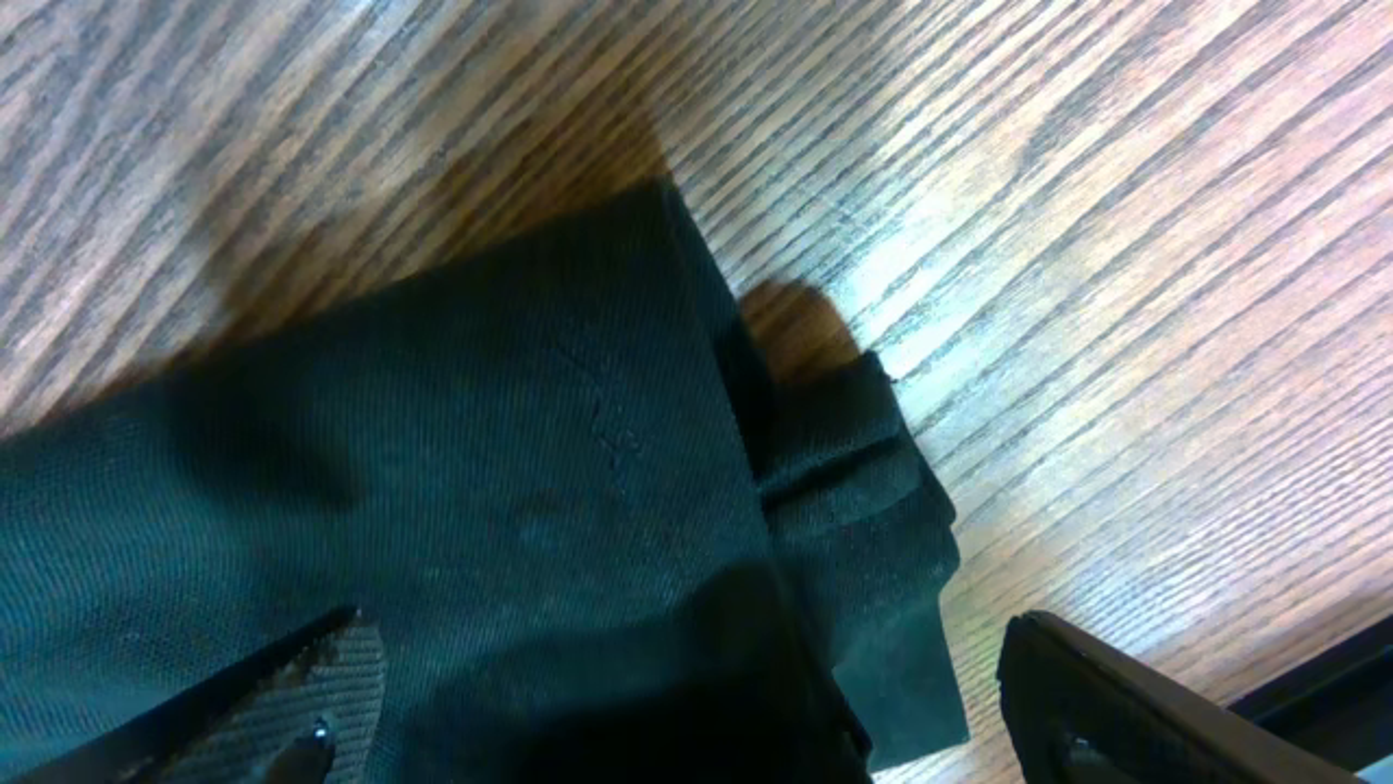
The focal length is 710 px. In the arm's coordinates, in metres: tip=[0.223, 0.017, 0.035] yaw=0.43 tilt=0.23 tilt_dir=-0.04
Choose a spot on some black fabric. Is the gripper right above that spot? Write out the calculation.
Black fabric: at (506, 458)
Where the gripper would land: (657, 517)
Gap right in the picture ≈ -0.023 m
Gap up in the picture ≈ 0.013 m
Picture right, in the arm's axes = (cos(yaw), sin(yaw)) = (cos(0.43), sin(0.43)) = (0.909, 0.417)
Picture up, in the arm's axes = (-sin(yaw), cos(yaw)) = (-0.417, 0.909)
Move = gap right × picture right + gap up × picture up = -0.023 × (0.909, 0.417) + 0.013 × (-0.417, 0.909) = (-0.026, 0.002) m
New position = tip + move = (0.223, 0.017) + (-0.026, 0.002) = (0.197, 0.019) m
Length of the move = √((-0.026)² + 0.002²) = 0.026 m
Lined up (within 0.02 m)? 0.026 ≥ 0.02, so no
